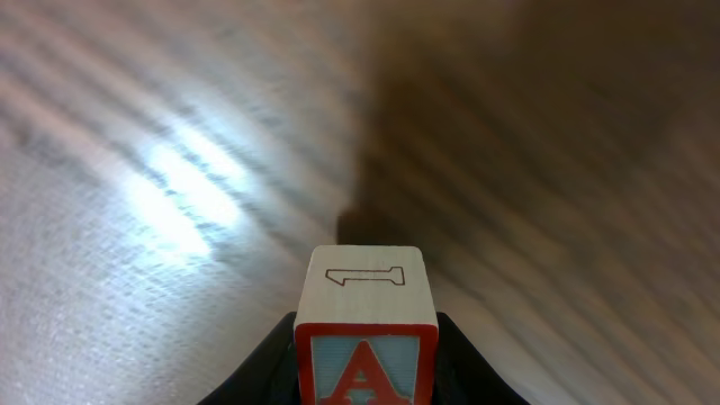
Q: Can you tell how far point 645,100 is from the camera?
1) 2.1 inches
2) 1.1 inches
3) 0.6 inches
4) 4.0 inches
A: 4)
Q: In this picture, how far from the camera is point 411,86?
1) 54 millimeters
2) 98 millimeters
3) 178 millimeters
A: 2)
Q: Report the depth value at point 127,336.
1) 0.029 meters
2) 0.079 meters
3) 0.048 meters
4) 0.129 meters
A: 4)
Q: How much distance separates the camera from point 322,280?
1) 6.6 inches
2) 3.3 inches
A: 2)
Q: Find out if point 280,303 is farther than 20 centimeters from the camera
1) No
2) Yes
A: 1)
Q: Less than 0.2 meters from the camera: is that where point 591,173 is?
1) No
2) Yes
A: 2)
